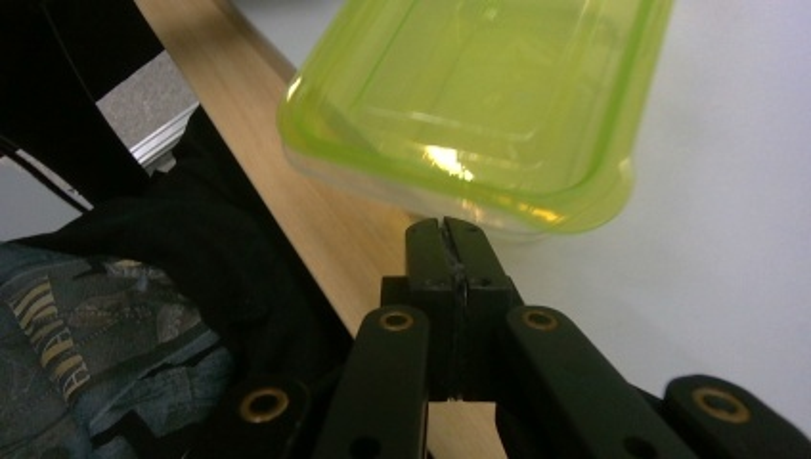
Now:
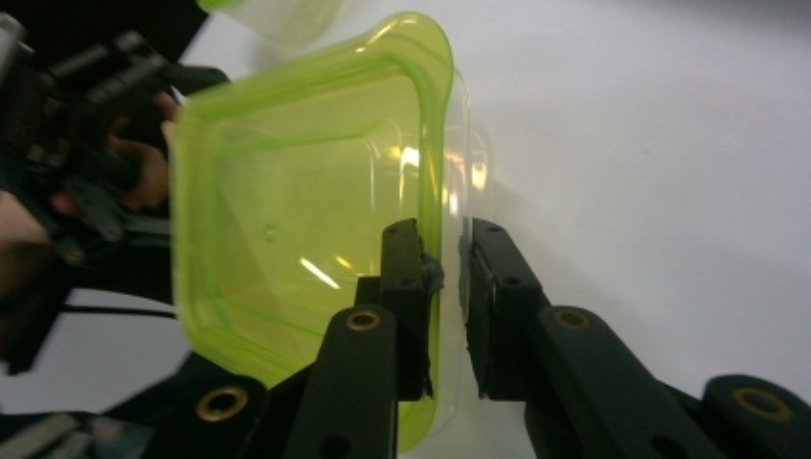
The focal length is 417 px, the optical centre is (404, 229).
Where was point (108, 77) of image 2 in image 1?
out of view
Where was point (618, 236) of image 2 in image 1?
[712, 71]
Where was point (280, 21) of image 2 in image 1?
out of view
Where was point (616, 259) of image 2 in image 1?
[711, 85]
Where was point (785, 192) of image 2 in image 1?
out of view
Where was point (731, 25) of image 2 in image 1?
out of view
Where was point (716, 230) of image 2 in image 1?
[790, 70]
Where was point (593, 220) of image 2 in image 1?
[691, 60]
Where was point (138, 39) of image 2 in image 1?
out of view
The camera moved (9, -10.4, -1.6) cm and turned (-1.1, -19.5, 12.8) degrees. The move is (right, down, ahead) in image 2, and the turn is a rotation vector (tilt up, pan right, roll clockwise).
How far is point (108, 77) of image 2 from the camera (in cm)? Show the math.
Same point in image 1: out of view, so can't triangulate
Depth by eye ~ 24.6 cm
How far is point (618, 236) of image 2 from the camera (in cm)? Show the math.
Same point in image 1: (712, 71)
Lens distortion: small
Corrected for the turn = (712, 71) rotated by (1.1, 19.5, -12.8) degrees = (951, -117)
Shift in y = -117 - 236 = -353 px
Pixels from centre = -117 - 229 = -346 px
Depth = (focal length * move down - pixels from centre * move ahead) / shift = (417 * (-10.4) - (-346) * (-1.6)) / (-353) = (-4336.8 - 553.6) / (-353) = -4890.4 / (-353) = 13.9 cm
